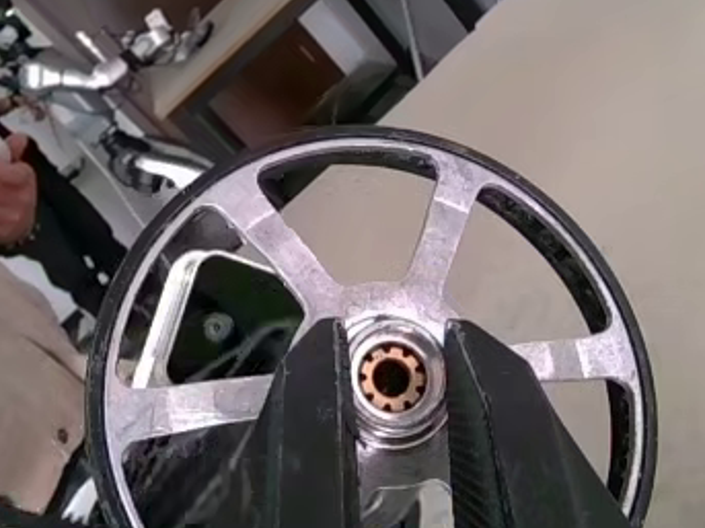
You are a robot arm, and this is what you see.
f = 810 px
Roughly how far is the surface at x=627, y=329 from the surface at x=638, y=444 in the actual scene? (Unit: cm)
Somewhere around 1.5 cm.
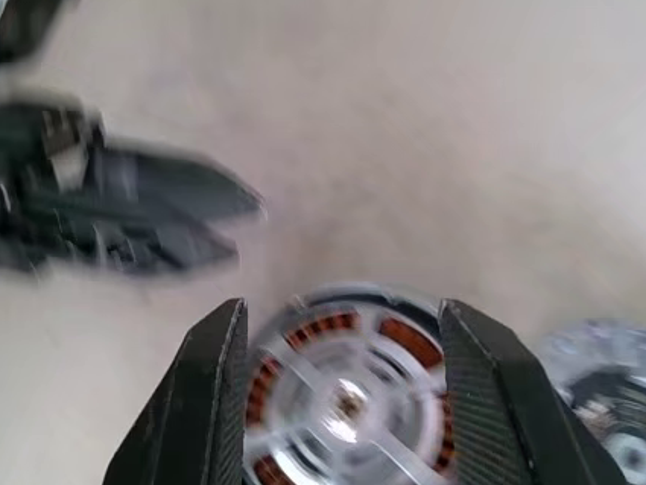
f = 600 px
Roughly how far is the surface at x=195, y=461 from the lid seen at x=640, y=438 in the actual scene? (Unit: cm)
Somewhere around 17.7 cm.
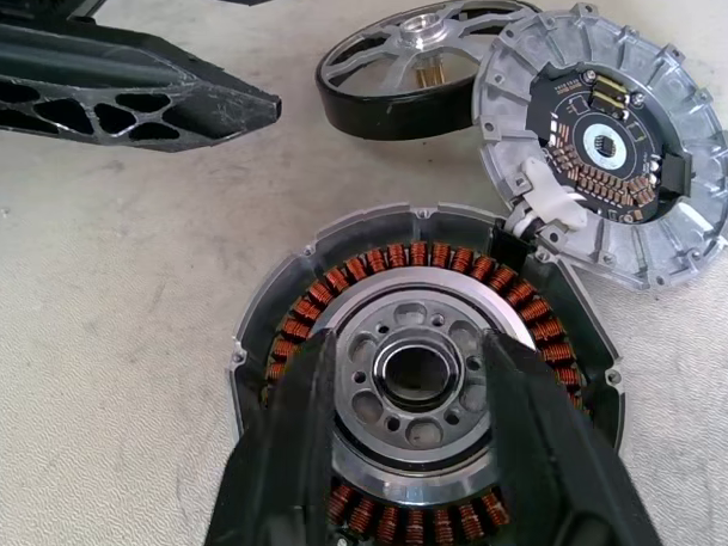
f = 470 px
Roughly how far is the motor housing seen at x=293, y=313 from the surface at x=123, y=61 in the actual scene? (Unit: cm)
Somewhere around 6.9 cm.
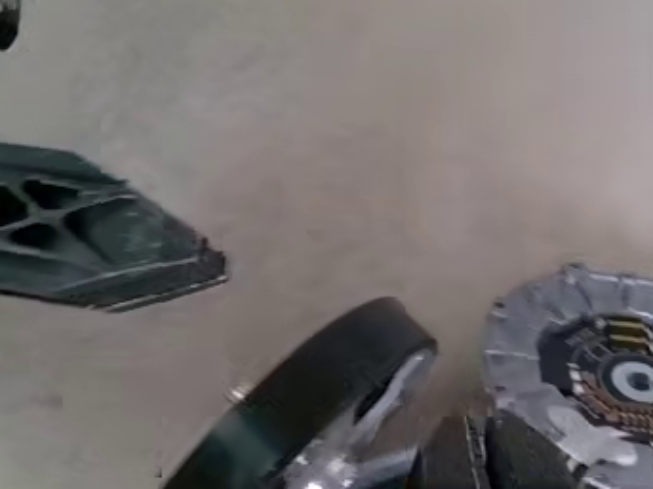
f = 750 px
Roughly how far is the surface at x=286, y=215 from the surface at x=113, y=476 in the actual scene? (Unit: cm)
Somewhere around 11.2 cm.
